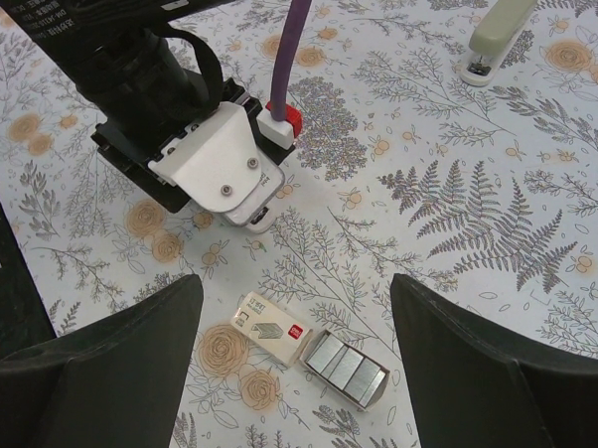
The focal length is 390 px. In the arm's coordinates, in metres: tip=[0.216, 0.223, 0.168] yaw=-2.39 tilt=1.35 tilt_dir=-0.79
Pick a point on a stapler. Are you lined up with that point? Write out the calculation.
Stapler: at (494, 37)
Spot straight below the gripper: (328, 351)
Error right in the picture: about 0.154 m
Error up in the picture: about 0.245 m
Picture right, in the arm's axes = (cos(yaw), sin(yaw)) = (cos(-2.39), sin(-2.39)) = (-0.731, -0.683)
Picture up, in the arm's axes = (-sin(yaw), cos(yaw)) = (0.683, -0.731)
Move = error right * picture right + error up * picture up = 0.154 * (-0.731, -0.683) + 0.245 * (0.683, -0.731) = (0.055, -0.284) m
Goal = tip + move = (0.216, 0.223) + (0.055, -0.284) = (0.271, -0.061) m
Length of the move = sqrt(0.055^2 + (-0.284)^2) = 0.289 m
Lined up (within 0.02 m)? 0.289 >= 0.02, so no
